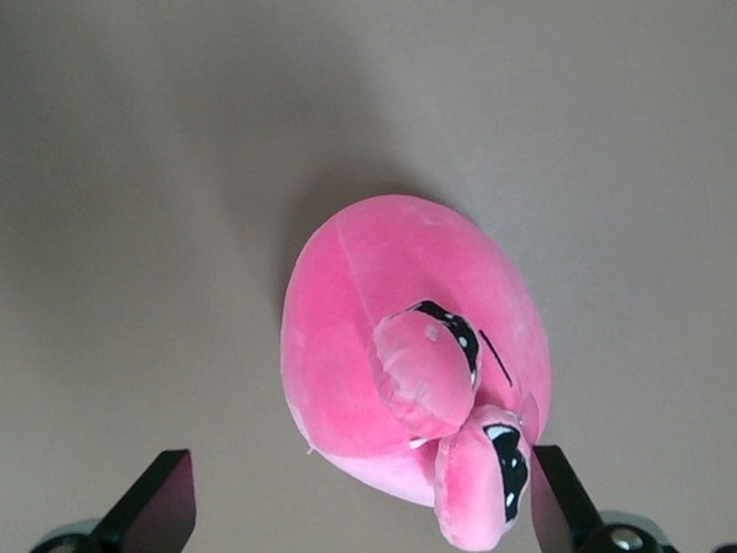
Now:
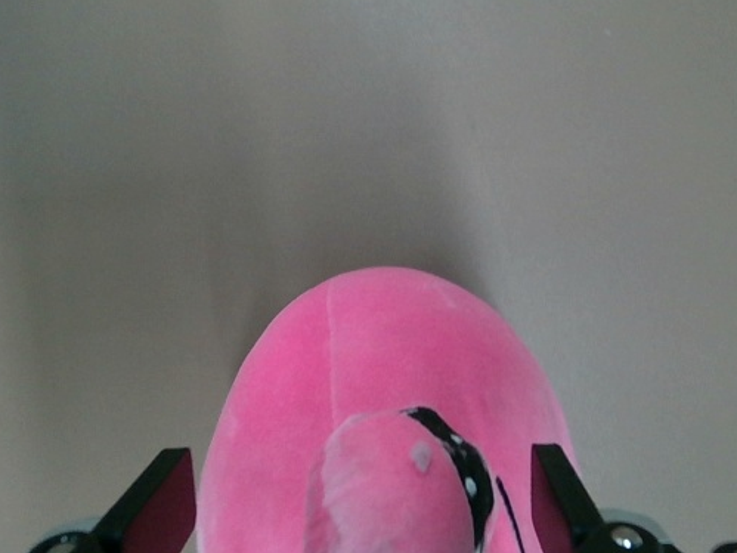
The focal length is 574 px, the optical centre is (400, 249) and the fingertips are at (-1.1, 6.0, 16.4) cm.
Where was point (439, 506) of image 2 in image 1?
[447, 357]
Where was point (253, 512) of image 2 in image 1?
[332, 386]
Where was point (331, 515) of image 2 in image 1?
[390, 374]
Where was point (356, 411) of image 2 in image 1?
[385, 313]
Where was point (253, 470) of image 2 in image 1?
[324, 362]
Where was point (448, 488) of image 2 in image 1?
[450, 347]
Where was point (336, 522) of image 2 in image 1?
[394, 377]
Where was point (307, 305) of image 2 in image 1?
[325, 242]
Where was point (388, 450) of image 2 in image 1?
[413, 333]
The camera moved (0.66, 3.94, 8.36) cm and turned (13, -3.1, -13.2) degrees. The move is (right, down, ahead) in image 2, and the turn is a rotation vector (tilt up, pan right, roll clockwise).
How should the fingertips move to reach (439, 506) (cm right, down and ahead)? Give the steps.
Match in image 1: (447, 357)
Lens distortion: small
Without the rotation = (447, 357) rotated by (-13, 3.1, 13.2) degrees = (439, 513)
Disparity in y = 513 - 506 = 7 px, too small to triangulate
Depth by eye ≈ 17.1 cm
Right of the camera = (x - centre x) * depth / focal length = (439 - 400) * 17.1 / 574 = 1.2 cm
Down from the camera = (y - centre y) * depth / focal length = (506 - 249) * 17.1 / 574 = 7.7 cm
Offset = (right, down, depth) - fingertips = (1.2, 7.7, 17.1) - (-1.1, 6.0, 16.4) = (2.3, 1.7, 0.7) cm
Between the fingers? no
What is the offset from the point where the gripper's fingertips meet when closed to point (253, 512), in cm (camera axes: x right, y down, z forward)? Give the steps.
Match in image 1: (332, 386)
Lens distortion: small
Without the rotation = (332, 386) rotated by (-13, 3.1, 13.2) degrees = (312, 514)
Disparity in x = 312 - 253 = 59 px
Pixels from centre = 312 - 400 = -88 px
Depth = (focal length * move right - pixels from centre * move ahead) / disparity = (574 * 0.66 - (-88) * 8.36) / 59 = (378.84 - (-735.68)) / 59 = 1114.52 / 59 = 18.9 cm
Right of the camera = (x - centre x) * depth / focal length = (253 - 400) * 18.9 / 574 = -4.8 cm
Down from the camera = (y - centre y) * depth / focal length = (512 - 249) * 18.9 / 574 = 8.7 cm
Offset = (right, down, depth) - fingertips = (-4.8, 8.7, 18.9) - (-1.1, 6.0, 16.4) = (-3.7, 2.7, 2.5) cm
Between the fingers? no
